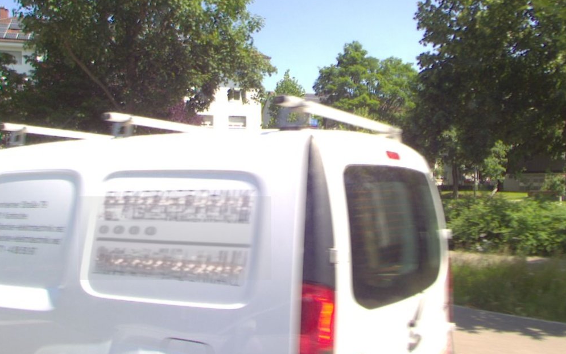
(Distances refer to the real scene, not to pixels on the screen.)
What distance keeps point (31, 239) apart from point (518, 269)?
5.70 meters

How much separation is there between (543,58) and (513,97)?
1086 mm

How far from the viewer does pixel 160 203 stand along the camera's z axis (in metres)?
2.25

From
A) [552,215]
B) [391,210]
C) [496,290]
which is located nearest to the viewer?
[391,210]

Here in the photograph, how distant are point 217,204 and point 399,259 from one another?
1550mm

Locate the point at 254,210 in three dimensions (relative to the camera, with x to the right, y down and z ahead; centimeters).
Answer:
(-11, 12, 207)

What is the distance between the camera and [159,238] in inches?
86.5

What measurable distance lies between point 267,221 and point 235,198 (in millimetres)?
158

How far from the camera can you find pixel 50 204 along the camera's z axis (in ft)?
8.60

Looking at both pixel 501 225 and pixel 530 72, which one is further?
pixel 530 72

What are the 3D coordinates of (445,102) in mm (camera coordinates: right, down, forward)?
(4140, -1823, 14484)

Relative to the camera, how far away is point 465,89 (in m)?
14.2

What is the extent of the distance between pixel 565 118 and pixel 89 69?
13.2 m

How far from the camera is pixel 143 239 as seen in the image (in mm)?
2243

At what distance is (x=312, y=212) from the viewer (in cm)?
191

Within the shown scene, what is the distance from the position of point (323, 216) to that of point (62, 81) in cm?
1656

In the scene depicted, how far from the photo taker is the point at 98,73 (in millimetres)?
18888

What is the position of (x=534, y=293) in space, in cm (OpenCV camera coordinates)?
(280, 125, 633)

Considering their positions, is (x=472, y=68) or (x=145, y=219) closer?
(x=145, y=219)

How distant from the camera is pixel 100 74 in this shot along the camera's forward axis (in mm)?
17192

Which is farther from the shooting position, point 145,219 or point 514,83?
point 514,83

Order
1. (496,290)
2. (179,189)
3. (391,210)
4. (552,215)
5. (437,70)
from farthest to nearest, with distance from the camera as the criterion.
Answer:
(437,70), (552,215), (496,290), (391,210), (179,189)

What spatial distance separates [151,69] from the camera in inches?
661
